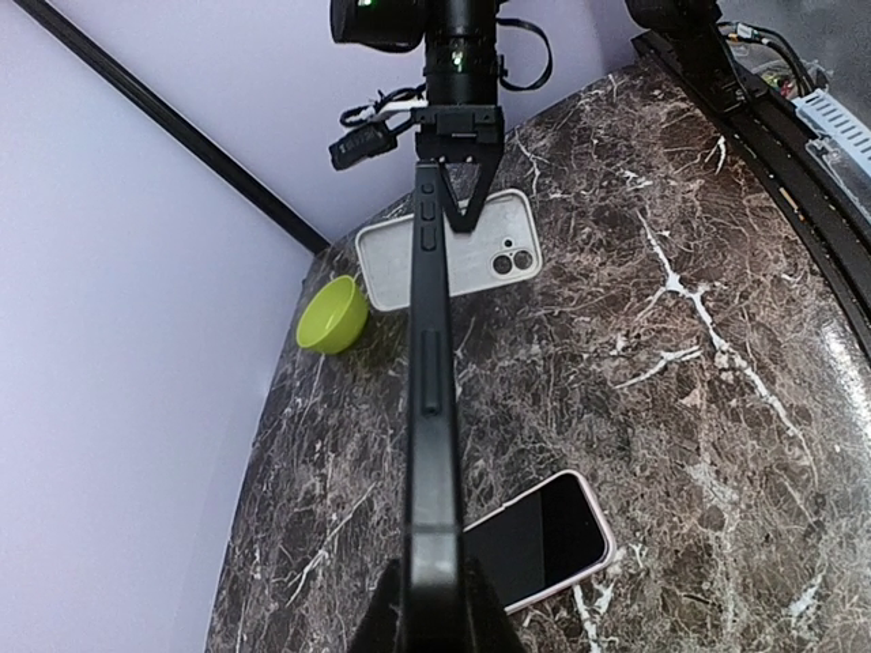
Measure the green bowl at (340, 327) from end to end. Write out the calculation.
Actual span ≈ 10.5 cm
Opposite edges: (318, 351), (353, 280)
Span in pixels = √((353 - 318)² + (351 - 280)²) = 79 px
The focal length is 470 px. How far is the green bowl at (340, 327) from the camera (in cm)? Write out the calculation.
Depth = focal length × actual span / span in pixels = 470 × 10.5 / 79 = 62.5 cm
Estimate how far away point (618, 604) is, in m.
0.23
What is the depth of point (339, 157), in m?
0.35
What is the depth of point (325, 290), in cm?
64.4
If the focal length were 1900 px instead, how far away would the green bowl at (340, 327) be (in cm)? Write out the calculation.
Depth = focal length × actual span / span in pixels = 1900 × 10.5 / 79 = 252.5 cm
